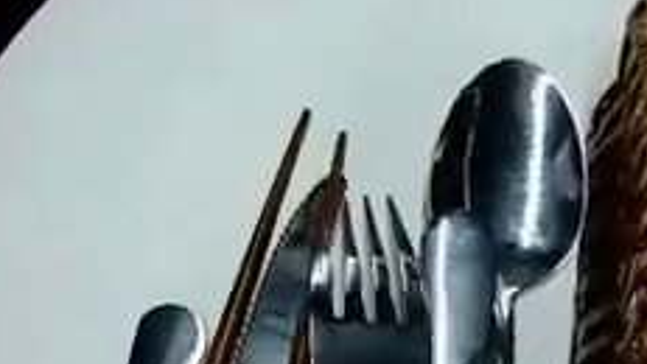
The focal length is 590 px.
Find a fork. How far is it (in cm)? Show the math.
Pixel: (368, 323)
Edge pixels: (312, 343), (427, 343)
Size in pixels = 427 - 312 = 115 px
Real size: about 2.6 cm
Distance from the camera = focal length * real size / size in pixels = 590 * 2.6 / 115 = 13.3 cm
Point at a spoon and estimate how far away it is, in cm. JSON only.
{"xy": [505, 169], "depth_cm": 14.9}
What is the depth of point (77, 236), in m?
0.159
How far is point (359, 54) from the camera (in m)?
0.195
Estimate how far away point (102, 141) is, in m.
0.178
